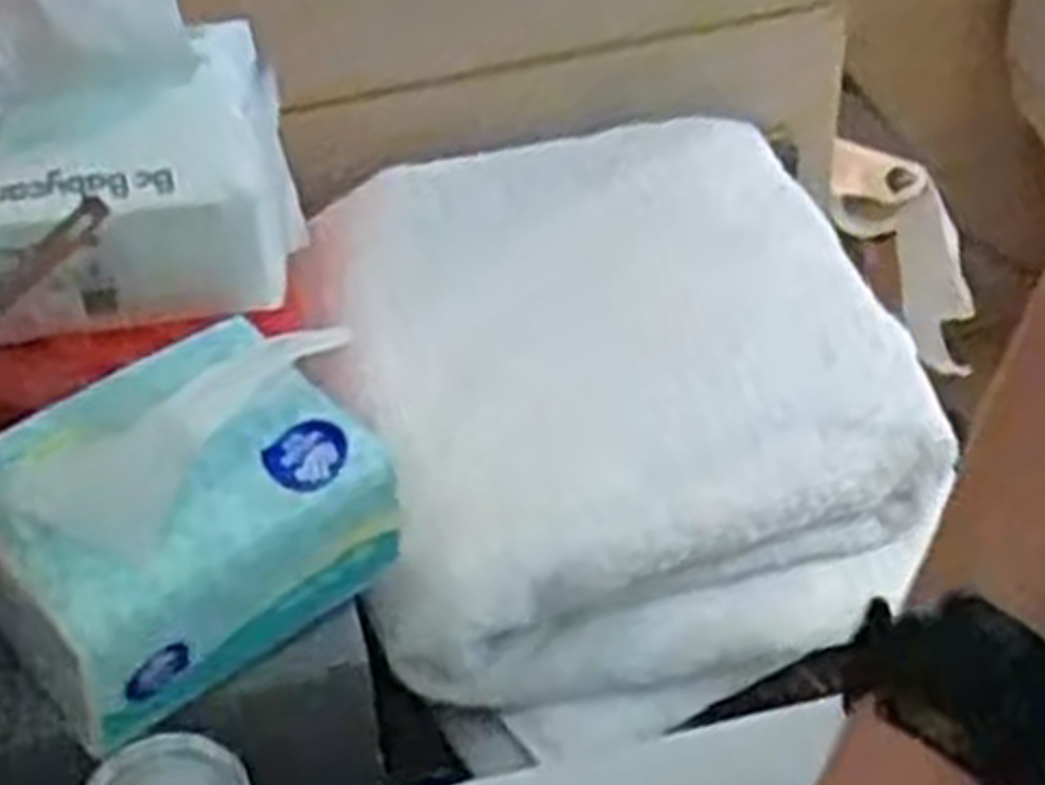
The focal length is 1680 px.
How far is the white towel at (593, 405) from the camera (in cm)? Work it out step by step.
Endpoints: (546, 141), (669, 732)
Actual span ≈ 26.5 cm
Apparent span = √((669 - 546)² + (732 - 141)²) = 604 px
Distance = focal length · actual span / apparent span = 1680 · 26.5 / 604 = 73.7 cm
